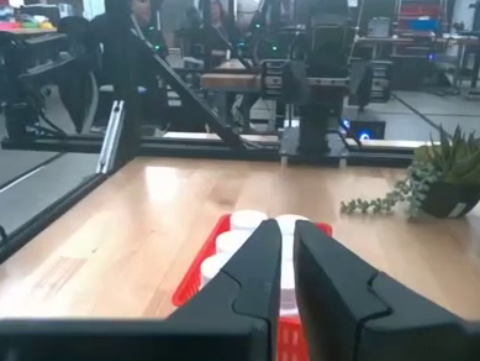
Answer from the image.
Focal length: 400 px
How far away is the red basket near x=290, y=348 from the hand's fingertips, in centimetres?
Around 21.6 centimetres to the red basket near x=290, y=348.
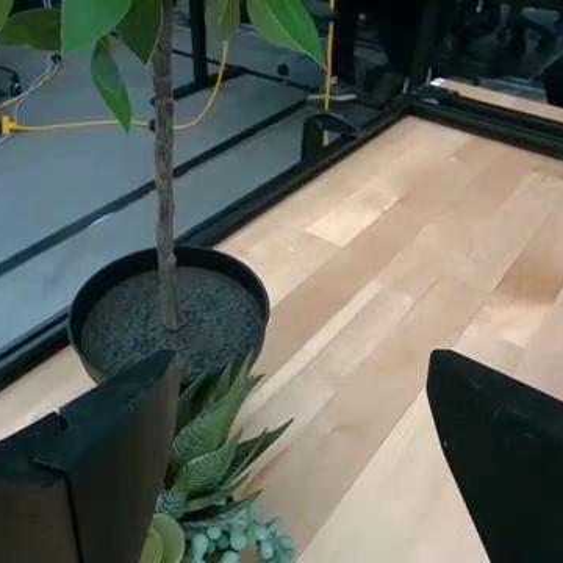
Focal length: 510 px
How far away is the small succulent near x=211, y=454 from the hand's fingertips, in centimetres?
Around 13.6 centimetres to the small succulent near x=211, y=454.
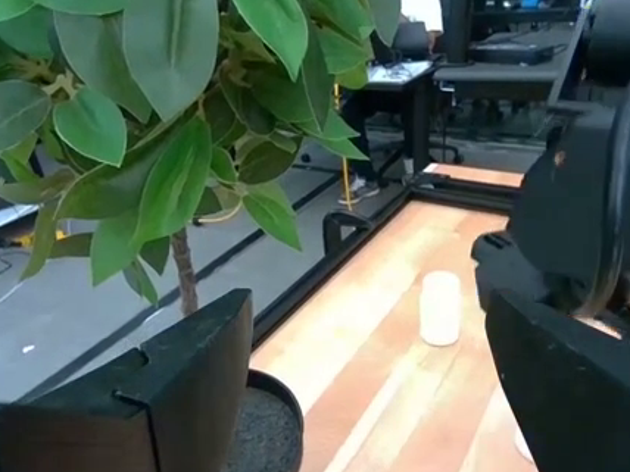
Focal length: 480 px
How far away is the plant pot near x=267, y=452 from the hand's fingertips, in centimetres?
Around 24.4 centimetres to the plant pot near x=267, y=452.
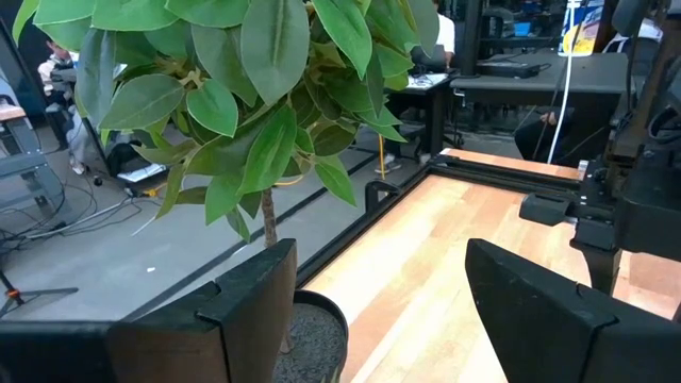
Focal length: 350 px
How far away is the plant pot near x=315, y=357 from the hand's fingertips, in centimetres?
Around 23.9 centimetres to the plant pot near x=315, y=357.
